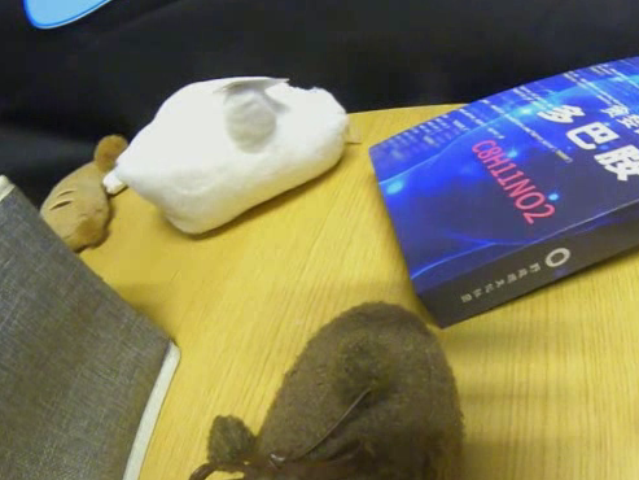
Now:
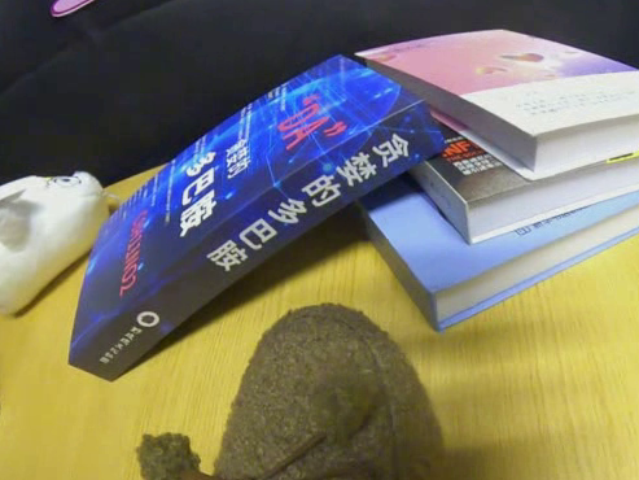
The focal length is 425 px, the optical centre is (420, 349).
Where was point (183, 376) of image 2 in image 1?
[576, 333]
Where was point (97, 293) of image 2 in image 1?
[460, 216]
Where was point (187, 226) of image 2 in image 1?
[622, 171]
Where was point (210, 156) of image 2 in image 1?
[573, 109]
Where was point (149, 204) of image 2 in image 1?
[491, 136]
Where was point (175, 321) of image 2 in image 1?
[576, 265]
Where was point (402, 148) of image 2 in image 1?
out of view
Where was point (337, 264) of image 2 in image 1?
out of view
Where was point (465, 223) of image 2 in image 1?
out of view
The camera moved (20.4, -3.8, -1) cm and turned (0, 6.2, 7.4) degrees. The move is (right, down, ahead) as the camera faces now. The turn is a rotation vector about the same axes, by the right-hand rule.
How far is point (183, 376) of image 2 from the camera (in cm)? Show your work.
In image 1: (576, 333)
Lens distortion: too large to triangulate
Depth by eye ≈ 23.4 cm
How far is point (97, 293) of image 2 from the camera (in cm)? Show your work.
In image 1: (460, 216)
Lens distortion: too large to triangulate
Depth by eye ≈ 22.7 cm
